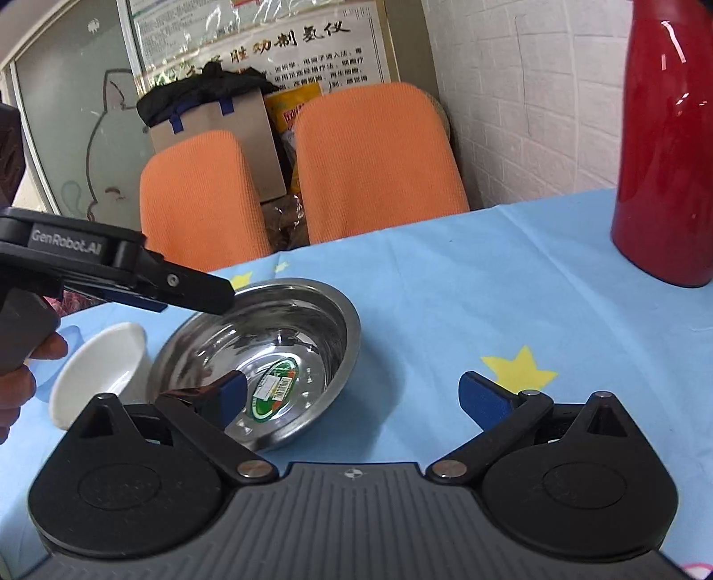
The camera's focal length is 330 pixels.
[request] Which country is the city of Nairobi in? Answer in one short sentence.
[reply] Nairobi is in Kenya.
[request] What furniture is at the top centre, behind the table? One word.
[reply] Chair
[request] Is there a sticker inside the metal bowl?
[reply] Yes, there is a green and white sticker inside it.
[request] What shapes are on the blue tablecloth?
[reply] Yellow stars
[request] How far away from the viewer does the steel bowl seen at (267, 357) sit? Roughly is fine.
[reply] about 23 cm
